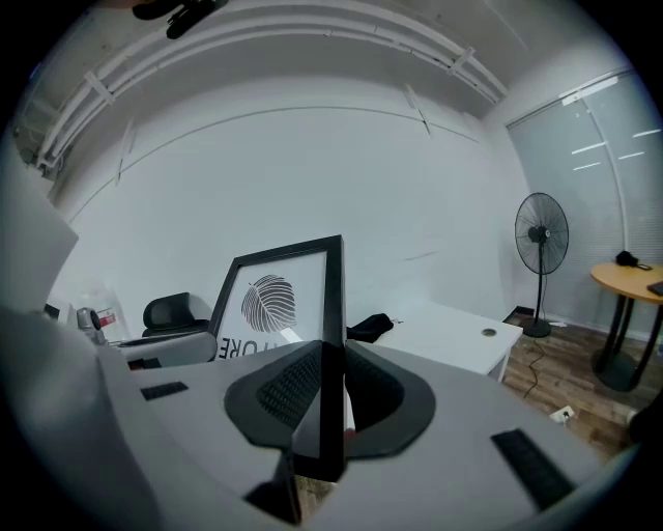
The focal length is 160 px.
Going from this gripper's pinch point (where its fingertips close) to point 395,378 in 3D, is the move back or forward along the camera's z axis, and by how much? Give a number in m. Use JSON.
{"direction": "back", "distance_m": 0.048}

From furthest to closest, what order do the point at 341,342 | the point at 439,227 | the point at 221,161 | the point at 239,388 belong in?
the point at 439,227 > the point at 221,161 > the point at 341,342 > the point at 239,388

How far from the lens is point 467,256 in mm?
1040

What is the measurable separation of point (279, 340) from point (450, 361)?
60.2 cm

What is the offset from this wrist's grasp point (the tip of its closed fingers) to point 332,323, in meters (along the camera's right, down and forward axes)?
(0.007, -0.007, 0.013)

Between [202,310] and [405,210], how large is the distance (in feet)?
4.386

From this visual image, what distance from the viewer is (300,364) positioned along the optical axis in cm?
7.8

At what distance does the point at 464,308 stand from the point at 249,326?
4.991 ft

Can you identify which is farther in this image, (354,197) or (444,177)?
(444,177)

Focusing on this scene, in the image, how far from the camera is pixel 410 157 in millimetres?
921

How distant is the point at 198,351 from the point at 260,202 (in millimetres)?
787

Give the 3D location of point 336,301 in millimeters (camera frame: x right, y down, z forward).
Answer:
(3, 30, 128)

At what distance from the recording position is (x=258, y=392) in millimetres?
48

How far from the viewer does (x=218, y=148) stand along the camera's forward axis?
68.0 centimetres

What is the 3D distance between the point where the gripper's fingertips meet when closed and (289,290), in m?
0.057

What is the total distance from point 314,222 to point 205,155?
2.641 ft

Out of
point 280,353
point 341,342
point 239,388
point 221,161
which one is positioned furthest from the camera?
point 221,161

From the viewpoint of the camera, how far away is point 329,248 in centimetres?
15.2

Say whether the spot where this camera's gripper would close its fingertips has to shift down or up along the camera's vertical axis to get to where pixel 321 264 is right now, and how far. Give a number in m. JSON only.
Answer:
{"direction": "up", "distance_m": 0.053}

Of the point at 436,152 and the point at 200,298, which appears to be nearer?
the point at 200,298

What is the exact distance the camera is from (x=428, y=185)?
3.115 feet

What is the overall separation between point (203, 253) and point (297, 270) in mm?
851

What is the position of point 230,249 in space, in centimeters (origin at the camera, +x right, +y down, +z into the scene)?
(-52.8, -8.1, 72.4)

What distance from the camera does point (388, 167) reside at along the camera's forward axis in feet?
2.909

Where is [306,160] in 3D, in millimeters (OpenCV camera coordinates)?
(-151, -596, 788)

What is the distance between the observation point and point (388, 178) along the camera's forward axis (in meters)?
0.887

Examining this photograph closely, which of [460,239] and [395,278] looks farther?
[460,239]
